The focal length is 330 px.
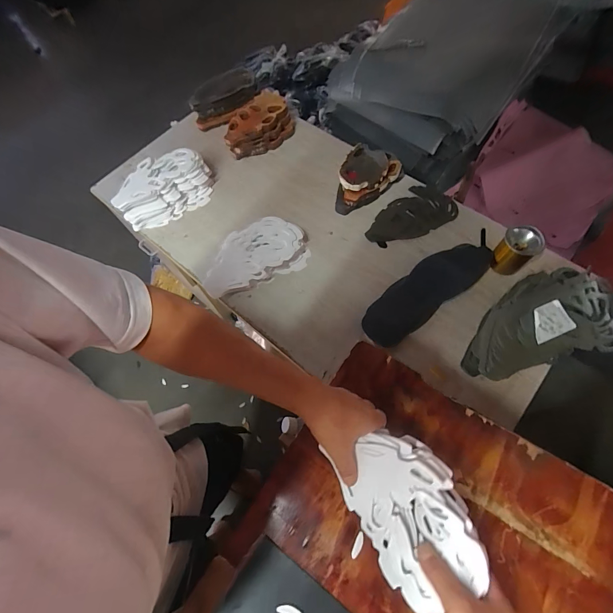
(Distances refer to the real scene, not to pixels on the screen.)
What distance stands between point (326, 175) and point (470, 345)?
1.853 ft

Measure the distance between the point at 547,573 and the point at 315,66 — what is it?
6.894 ft

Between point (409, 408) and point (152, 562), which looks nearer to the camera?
point (152, 562)

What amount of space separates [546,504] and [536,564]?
73mm

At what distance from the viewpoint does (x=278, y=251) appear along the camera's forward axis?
2.397ft

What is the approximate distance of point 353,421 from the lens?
0.41 metres

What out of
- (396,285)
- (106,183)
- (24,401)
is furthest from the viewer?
(106,183)

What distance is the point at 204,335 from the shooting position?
0.36 m

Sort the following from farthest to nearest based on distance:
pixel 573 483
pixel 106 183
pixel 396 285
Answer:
1. pixel 106 183
2. pixel 396 285
3. pixel 573 483

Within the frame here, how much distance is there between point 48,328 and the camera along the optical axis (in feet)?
0.85

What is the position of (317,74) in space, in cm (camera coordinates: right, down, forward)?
(6.0, -124.4, 174.1)

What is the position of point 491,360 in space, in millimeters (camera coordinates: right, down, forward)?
(309, 90, 542)

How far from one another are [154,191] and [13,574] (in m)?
0.77

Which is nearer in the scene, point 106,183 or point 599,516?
point 599,516

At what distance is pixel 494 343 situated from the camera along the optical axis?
547 mm

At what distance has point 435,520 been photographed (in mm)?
385

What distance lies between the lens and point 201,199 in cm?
88.7

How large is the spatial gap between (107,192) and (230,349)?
33.01 inches

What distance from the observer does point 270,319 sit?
72.4cm

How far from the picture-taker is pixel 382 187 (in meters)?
0.82

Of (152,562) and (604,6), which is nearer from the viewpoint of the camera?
(152,562)

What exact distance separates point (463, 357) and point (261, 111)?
81.9cm

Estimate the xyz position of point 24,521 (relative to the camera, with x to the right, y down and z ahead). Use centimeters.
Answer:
(-18.0, 13.7, 20.8)
